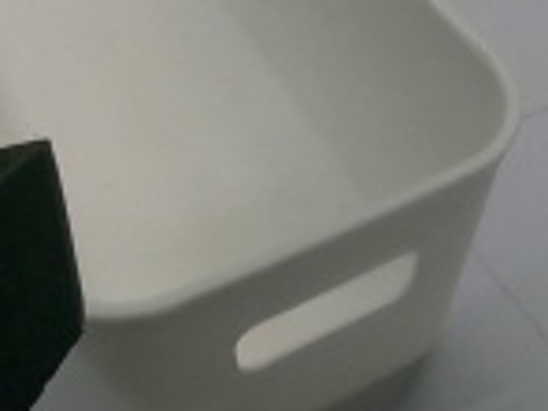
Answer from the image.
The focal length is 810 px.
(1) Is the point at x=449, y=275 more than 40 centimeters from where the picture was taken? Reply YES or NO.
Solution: NO
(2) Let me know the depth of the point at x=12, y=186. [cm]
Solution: about 8.4 centimeters
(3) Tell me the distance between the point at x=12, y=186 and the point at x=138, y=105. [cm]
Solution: about 20.5 centimeters
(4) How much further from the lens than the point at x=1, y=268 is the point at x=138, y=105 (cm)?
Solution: about 20.4 centimeters
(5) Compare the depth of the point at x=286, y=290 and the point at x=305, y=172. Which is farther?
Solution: the point at x=305, y=172
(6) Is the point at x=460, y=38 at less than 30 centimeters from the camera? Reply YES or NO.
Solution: YES
